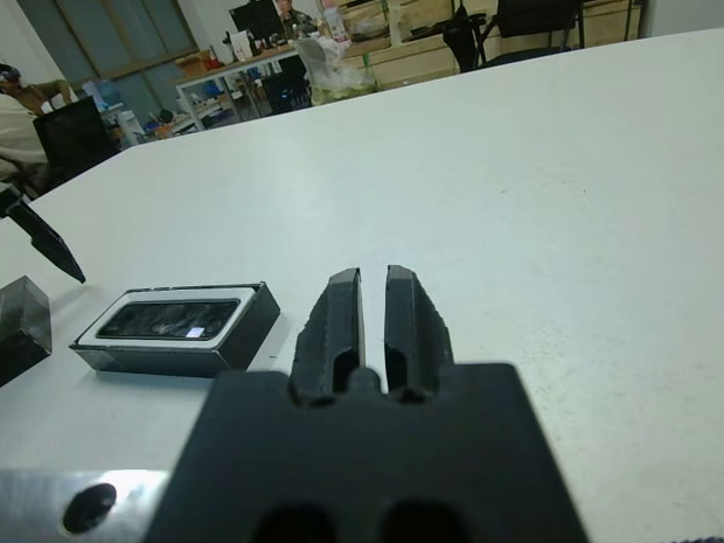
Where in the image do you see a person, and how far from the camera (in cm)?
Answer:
column 11, row 106, 180 centimetres
